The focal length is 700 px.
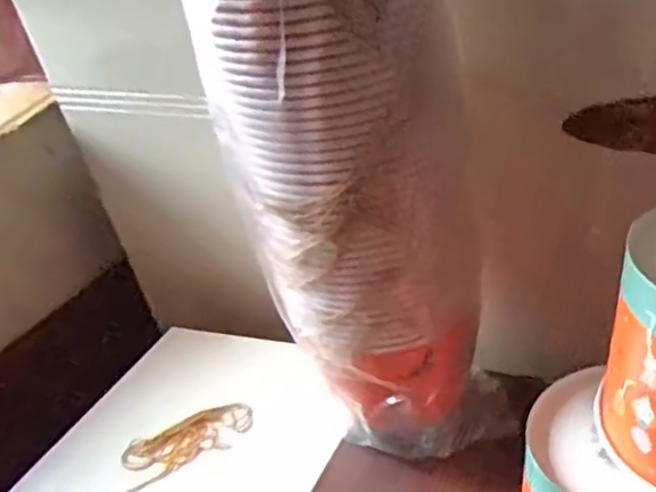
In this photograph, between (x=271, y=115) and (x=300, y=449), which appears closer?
(x=271, y=115)

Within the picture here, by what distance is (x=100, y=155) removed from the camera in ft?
3.369

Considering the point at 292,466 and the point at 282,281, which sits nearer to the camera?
the point at 282,281

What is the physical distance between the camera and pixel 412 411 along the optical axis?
57.9cm

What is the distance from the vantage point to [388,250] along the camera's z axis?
51.3cm

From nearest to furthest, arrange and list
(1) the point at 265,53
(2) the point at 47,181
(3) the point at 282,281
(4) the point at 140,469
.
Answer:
(1) the point at 265,53
(3) the point at 282,281
(4) the point at 140,469
(2) the point at 47,181

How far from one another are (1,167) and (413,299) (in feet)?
2.075

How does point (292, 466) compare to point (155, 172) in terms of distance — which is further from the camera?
point (155, 172)

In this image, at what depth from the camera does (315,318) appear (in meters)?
0.568

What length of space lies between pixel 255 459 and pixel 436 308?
0.285m

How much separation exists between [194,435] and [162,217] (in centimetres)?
43.4

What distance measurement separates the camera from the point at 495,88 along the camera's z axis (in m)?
0.544

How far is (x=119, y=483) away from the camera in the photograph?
2.300ft

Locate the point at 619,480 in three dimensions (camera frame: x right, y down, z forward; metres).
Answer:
(0.180, 0.145, 0.403)

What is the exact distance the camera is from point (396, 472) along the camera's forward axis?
633 mm

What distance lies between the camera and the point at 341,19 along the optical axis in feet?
1.424

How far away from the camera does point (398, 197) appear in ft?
1.634

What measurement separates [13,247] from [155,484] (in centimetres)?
48.9

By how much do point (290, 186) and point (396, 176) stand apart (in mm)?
75

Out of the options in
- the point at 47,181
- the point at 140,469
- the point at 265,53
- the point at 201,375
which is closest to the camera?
the point at 265,53

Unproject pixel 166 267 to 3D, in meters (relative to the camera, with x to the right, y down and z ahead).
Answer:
(-0.232, 0.033, 1.119)

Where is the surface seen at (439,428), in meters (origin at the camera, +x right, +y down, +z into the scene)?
(0.098, 0.159, 0.594)

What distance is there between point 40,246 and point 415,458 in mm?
668
